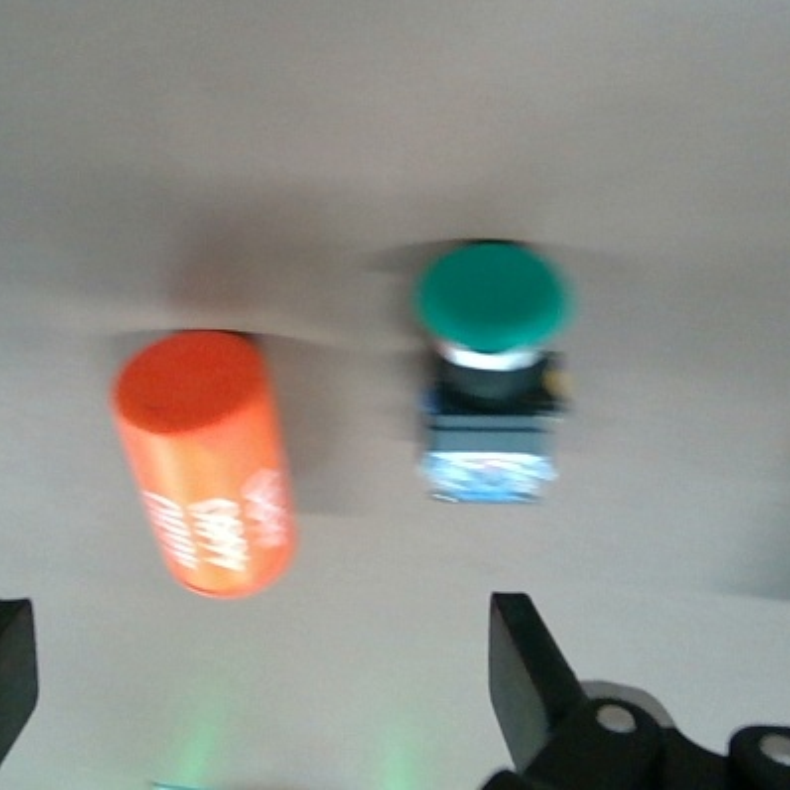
[INFO] TCP delta to the green-capped button at (489, 364): 0.054 meters to the right, then 0.049 meters up, then 0.036 meters forward
